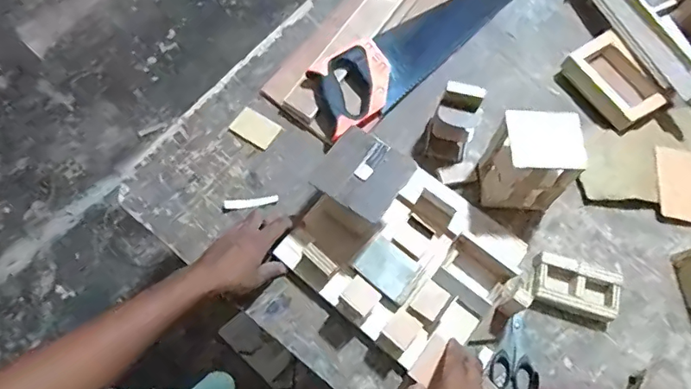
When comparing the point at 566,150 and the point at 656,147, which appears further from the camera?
the point at 656,147

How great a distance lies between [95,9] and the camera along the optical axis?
6.307 feet

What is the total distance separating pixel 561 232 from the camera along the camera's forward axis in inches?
28.78

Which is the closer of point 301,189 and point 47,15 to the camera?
point 301,189

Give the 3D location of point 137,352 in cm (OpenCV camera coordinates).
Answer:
(-22.2, 16.8, 52.6)

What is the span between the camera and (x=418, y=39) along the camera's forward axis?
0.828 m

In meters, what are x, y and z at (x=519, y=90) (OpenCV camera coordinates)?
(0.295, -0.177, 0.837)

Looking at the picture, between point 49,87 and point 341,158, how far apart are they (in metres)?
1.584

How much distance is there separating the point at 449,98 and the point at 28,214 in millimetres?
1502

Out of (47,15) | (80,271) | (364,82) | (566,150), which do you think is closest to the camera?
(566,150)

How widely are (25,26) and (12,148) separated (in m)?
0.531

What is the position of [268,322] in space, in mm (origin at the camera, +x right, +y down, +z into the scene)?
(-104, 173, 667)

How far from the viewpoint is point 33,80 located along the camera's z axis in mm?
1804

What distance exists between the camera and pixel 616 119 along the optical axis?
78.4cm

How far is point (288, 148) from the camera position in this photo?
752mm

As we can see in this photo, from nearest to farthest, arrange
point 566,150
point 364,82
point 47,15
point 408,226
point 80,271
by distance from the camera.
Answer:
1. point 566,150
2. point 408,226
3. point 364,82
4. point 80,271
5. point 47,15

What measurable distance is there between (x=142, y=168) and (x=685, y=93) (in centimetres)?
83.7

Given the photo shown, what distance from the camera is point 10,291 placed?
1.515 m

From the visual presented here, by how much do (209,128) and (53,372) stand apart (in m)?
0.409

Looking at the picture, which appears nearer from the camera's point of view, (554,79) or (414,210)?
(414,210)

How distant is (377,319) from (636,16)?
25.87 inches

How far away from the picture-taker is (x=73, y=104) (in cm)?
177.0

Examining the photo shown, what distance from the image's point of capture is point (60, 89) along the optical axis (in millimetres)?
1790
